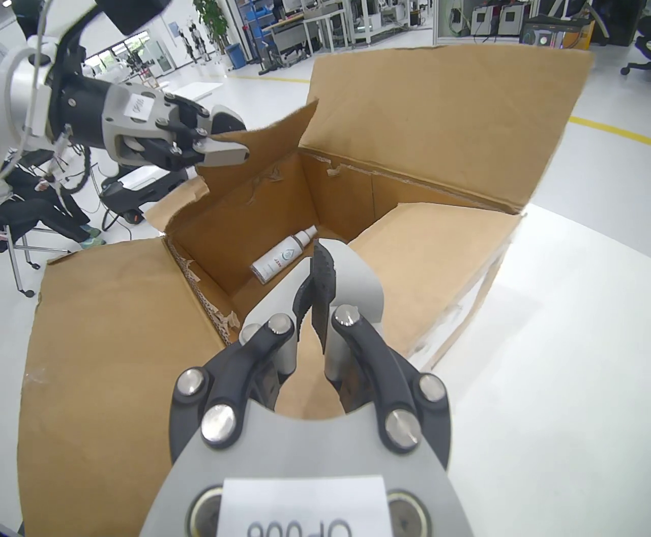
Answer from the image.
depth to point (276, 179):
14.6 inches
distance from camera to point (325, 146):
12.9 inches
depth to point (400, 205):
10.4 inches
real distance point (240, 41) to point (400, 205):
254.4 inches
